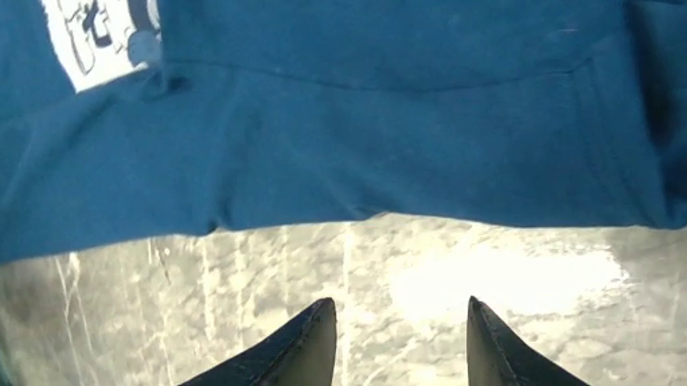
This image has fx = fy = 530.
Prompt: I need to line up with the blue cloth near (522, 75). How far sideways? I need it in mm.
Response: 39 to the right

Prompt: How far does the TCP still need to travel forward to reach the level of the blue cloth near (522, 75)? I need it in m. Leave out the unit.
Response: 0.075

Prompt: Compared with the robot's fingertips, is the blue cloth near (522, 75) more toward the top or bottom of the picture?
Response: top

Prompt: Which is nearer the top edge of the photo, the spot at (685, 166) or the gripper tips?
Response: the spot at (685, 166)

